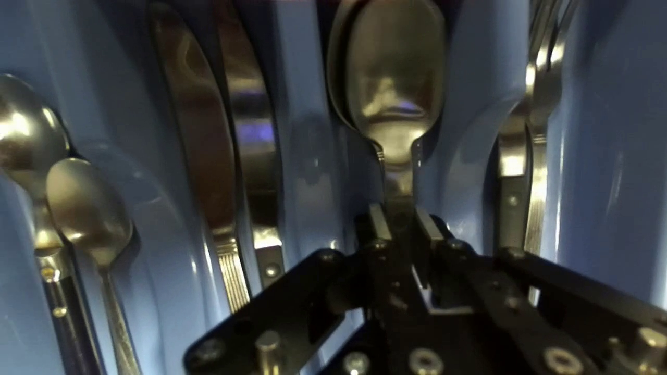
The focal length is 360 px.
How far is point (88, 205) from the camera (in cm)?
14.4
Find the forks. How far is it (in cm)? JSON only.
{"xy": [544, 104], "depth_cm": 16.0}
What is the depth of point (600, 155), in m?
0.16
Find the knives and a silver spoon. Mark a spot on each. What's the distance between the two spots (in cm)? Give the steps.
Knives: at (203, 136), depth ≈ 14.6 cm
Silver spoon: at (397, 73), depth ≈ 13.4 cm
Gap across the image ≈ 8.0 cm
Depth gap = 14.6 − 13.4 = 1.2 cm
Distance = √(gap across the image² + depth gap²) = √(8.0² + 1.2²) = 8.1 cm
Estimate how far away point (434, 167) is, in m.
0.16
